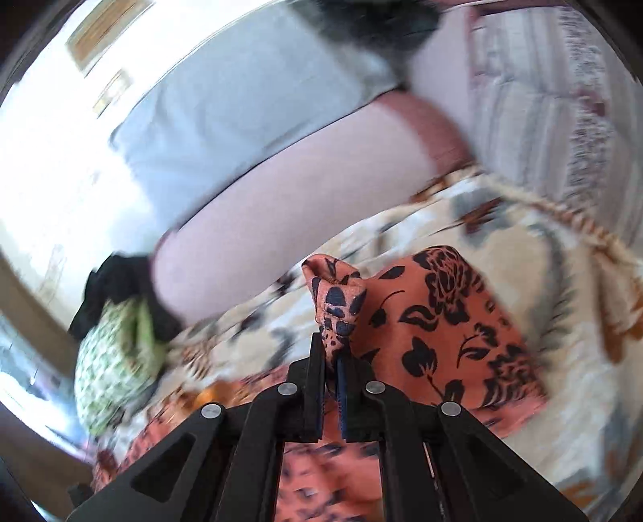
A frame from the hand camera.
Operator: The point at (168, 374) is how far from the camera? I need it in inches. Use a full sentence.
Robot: The distance from the camera to the point at (168, 374) is 17.5 inches.
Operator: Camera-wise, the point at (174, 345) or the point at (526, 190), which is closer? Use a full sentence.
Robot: Comparing the point at (174, 345) with the point at (526, 190), the nearer to the camera is the point at (526, 190).
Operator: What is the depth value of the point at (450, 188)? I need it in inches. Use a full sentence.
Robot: Measured from the camera, the point at (450, 188) is 14.0 inches away.
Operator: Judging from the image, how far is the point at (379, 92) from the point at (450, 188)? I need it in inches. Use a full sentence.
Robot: Between the point at (379, 92) and the point at (450, 188), the distance is 10.0 inches.
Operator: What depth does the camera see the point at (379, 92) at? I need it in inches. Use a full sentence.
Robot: The point at (379, 92) sits 15.7 inches from the camera.
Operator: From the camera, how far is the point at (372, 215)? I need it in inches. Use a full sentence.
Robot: The estimated depth of the point at (372, 215) from the camera is 15.5 inches.
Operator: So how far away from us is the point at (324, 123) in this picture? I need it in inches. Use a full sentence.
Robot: The distance between the lens and the point at (324, 123) is 16.0 inches.
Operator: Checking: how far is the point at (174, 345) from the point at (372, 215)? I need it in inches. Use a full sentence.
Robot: In the real scene, the point at (174, 345) and the point at (372, 215) are separated by 19.9 inches, point to point.
